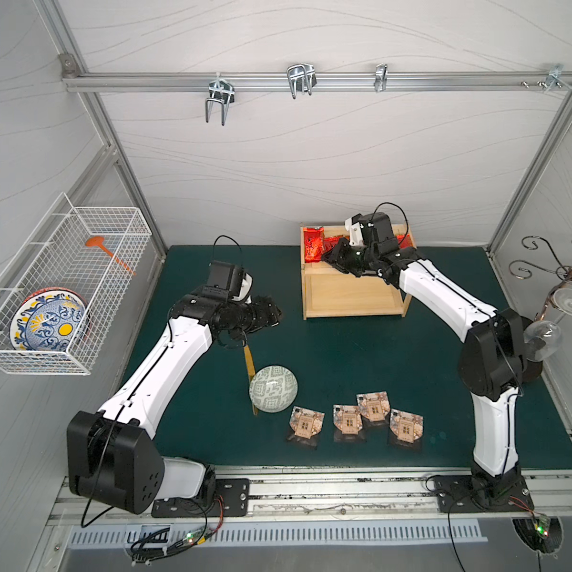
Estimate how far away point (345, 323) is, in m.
1.05
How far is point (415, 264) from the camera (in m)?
0.67
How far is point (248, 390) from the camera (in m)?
0.85
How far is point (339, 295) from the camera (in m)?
1.09
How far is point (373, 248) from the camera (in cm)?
72.5
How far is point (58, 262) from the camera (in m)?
0.72
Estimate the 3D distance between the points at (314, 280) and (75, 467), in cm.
78.8
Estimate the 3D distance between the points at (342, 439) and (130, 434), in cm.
54.8
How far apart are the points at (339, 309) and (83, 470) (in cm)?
74.0
